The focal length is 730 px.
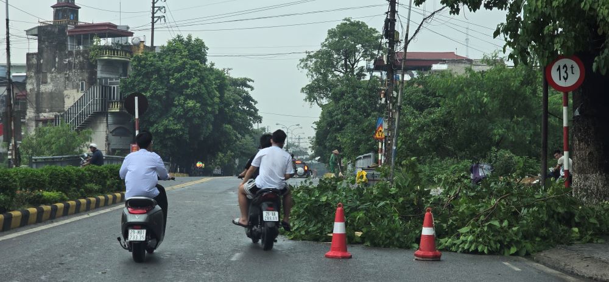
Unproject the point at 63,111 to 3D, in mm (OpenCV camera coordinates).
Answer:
(-22306, -2729, 67000)

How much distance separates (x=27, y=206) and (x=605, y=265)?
33.8 feet

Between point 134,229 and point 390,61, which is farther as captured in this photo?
point 390,61

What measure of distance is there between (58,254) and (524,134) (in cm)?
2861

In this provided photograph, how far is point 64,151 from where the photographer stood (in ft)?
186

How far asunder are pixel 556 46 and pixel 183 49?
49.5m

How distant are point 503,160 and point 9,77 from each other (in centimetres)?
2398

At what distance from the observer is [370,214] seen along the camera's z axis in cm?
1075

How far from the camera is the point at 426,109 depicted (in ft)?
139

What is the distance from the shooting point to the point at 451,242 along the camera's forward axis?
9.96 metres

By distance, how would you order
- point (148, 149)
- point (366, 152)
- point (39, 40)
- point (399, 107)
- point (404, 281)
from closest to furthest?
point (404, 281) → point (148, 149) → point (399, 107) → point (366, 152) → point (39, 40)

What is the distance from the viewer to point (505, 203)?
1041cm

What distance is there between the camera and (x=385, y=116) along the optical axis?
123ft

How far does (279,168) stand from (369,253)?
1.64 m

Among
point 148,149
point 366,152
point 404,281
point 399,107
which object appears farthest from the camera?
point 366,152

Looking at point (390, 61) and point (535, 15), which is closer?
point (535, 15)

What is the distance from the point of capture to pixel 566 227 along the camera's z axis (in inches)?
403

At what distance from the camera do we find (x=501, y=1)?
36.1ft

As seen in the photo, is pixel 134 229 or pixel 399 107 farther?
pixel 399 107

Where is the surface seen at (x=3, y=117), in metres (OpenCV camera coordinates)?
(-25.56, -1.99, 61.69)

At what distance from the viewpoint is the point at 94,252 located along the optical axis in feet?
29.5

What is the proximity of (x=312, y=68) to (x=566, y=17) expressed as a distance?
187 feet

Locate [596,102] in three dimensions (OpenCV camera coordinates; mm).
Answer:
(4542, -592, 11281)
